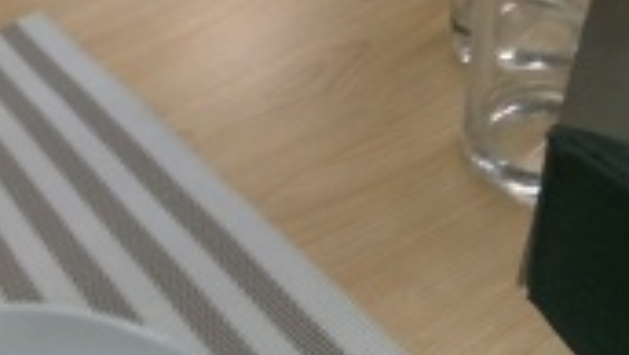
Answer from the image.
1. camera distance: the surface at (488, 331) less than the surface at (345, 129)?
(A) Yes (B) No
(A)
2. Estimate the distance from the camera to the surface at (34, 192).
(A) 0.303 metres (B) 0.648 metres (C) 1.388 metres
(A)
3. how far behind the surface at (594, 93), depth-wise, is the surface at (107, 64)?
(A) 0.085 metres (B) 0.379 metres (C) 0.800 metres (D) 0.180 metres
(D)
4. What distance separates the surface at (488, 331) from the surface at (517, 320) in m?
0.011 metres.
